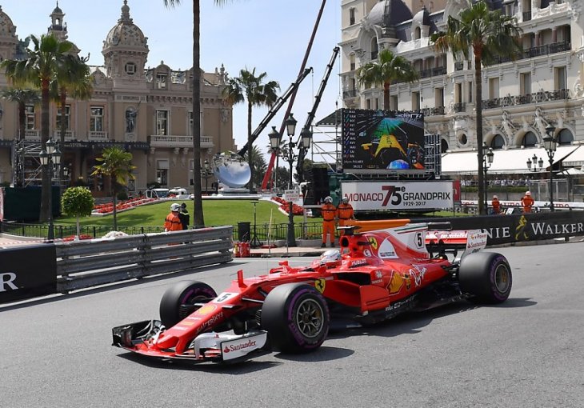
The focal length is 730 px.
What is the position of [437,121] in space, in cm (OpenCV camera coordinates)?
(1276, -728, 6450)

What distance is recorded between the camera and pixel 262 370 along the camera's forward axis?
286 inches

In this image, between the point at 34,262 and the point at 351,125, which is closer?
the point at 34,262

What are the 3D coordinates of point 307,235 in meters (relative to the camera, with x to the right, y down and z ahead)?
(0.58, 1.17, 27.08)

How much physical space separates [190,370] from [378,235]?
12.4 ft

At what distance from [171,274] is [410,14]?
6035cm

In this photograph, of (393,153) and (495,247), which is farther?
(393,153)

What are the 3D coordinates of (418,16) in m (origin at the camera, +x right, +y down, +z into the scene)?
(11.69, -17.29, 67.62)

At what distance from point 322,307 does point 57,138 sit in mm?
61940

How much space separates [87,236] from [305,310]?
2187cm

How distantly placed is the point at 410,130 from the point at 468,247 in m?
25.3

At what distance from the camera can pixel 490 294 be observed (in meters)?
10.5

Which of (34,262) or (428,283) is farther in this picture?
(34,262)

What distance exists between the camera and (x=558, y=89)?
5475 cm

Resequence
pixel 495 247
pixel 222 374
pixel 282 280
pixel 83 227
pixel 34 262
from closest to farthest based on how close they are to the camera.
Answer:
pixel 222 374, pixel 282 280, pixel 34 262, pixel 495 247, pixel 83 227

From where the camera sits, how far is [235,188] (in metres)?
47.8

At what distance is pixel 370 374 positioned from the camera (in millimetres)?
7012

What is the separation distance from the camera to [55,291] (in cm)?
1423

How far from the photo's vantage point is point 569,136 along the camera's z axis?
5447 centimetres

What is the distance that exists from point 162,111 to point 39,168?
48.2 feet

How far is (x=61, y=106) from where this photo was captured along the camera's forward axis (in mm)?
48031

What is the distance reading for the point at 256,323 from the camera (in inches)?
324

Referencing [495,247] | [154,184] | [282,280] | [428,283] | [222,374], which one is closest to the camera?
[222,374]
